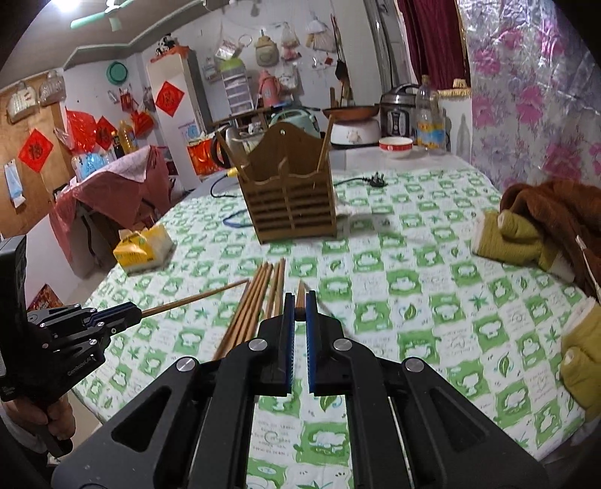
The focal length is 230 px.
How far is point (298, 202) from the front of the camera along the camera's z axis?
14.31 inches

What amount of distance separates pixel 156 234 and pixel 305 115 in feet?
2.453

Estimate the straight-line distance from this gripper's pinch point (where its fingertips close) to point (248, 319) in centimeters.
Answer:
17.1

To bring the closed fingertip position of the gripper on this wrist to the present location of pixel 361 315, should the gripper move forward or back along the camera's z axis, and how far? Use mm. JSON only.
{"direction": "forward", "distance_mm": 123}

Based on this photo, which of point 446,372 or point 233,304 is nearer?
point 446,372

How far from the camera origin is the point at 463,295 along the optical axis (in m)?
0.230

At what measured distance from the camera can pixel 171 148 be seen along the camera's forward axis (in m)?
2.275

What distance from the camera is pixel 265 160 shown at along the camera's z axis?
15.10 inches

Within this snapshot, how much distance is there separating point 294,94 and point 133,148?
163.2cm

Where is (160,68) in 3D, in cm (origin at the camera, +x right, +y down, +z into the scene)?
(-154.5, -189.5, 164.8)

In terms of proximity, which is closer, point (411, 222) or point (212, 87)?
point (411, 222)

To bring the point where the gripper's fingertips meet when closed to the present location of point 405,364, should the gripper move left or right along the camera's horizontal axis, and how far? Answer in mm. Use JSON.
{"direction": "right", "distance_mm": 35}

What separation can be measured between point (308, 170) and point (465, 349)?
35.2cm

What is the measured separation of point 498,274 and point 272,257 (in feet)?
1.160

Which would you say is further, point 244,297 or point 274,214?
point 274,214

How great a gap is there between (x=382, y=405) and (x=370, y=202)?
0.451 metres

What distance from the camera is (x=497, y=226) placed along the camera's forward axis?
0.252 metres

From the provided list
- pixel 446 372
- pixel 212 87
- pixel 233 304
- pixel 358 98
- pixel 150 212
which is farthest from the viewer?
pixel 212 87

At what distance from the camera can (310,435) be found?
150 mm

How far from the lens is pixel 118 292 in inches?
14.54

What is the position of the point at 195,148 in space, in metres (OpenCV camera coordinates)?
(-0.975, -0.852, 1.858)

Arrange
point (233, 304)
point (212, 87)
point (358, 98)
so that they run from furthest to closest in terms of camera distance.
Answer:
1. point (212, 87)
2. point (358, 98)
3. point (233, 304)

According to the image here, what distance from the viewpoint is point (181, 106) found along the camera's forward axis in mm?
1944

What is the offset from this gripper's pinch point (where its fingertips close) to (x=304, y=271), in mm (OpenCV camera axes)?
(4, 8, 206)

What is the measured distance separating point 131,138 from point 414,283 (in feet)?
6.907

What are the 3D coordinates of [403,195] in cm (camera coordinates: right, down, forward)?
(22.3, -10.0, 46.4)

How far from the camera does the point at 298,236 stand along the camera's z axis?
1.316ft
